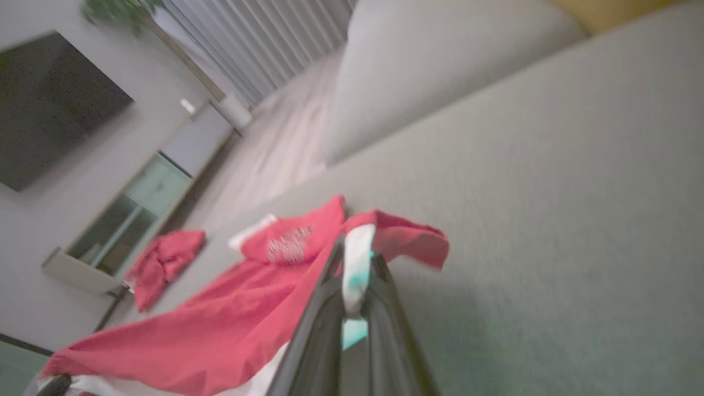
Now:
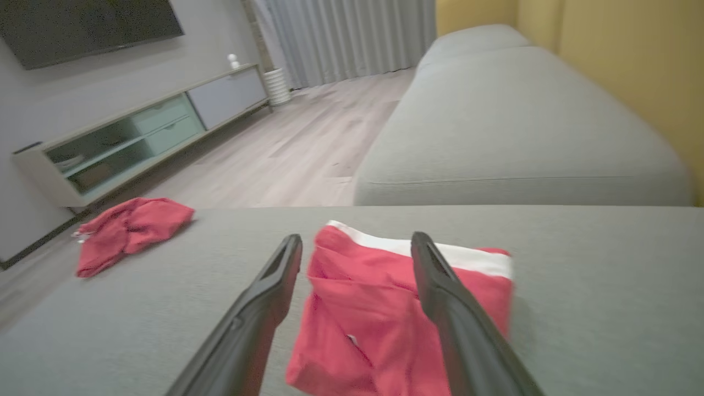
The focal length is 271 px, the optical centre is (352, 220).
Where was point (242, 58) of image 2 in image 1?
[194, 99]
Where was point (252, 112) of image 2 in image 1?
[224, 144]
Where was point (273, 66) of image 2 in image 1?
[223, 93]
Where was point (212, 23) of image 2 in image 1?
[154, 80]
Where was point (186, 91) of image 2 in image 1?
[159, 151]
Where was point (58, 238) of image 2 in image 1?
[111, 321]
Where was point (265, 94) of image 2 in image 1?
[228, 122]
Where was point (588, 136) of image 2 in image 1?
[486, 31]
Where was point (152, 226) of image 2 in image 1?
[179, 254]
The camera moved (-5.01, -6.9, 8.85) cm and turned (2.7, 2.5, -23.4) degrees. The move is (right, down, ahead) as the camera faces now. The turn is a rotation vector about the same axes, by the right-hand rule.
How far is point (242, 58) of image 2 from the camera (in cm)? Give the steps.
Same point in image 1: (194, 99)
Lens distortion: small
Corrected for the turn = (194, 99) rotated by (-2.7, -2.5, 23.4) degrees = (241, 57)
Disparity in x = 241 - 242 = -1 px, too small to triangulate
Depth ≈ 290.9 cm
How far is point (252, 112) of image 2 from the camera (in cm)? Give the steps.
Same point in image 1: (224, 144)
Lens distortion: small
Corrected for the turn = (224, 144) rotated by (-2.7, -2.5, 23.4) degrees = (250, 109)
Disparity in y = 109 - 112 = -3 px, too small to triangulate
Depth ≈ 326.9 cm
